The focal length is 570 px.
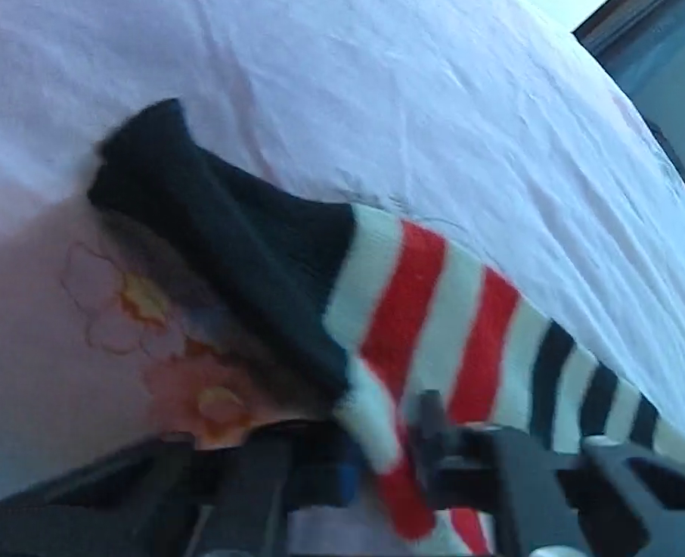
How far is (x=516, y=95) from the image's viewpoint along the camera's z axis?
31.7 cm

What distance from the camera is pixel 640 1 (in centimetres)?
146.1

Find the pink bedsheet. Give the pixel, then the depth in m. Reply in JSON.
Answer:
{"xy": [181, 17], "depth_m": 0.176}

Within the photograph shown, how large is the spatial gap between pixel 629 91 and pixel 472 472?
6.111ft

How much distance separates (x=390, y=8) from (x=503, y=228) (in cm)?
13.5

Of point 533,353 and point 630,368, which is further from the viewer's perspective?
point 630,368

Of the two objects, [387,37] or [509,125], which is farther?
[509,125]

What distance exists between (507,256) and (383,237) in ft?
0.254

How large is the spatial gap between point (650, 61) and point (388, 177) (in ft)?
5.700

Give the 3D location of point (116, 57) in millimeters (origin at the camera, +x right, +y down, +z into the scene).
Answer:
(-69, -66, 152)

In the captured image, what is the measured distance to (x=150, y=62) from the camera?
159 mm

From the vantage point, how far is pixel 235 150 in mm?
165

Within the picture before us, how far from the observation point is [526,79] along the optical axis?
343 mm

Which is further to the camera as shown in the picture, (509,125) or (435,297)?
(509,125)

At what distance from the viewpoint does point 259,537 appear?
0.220ft

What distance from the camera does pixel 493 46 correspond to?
337 millimetres

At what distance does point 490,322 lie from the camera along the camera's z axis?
0.608 feet

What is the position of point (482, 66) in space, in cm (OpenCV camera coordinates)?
(8.1, -12.5, 30.8)
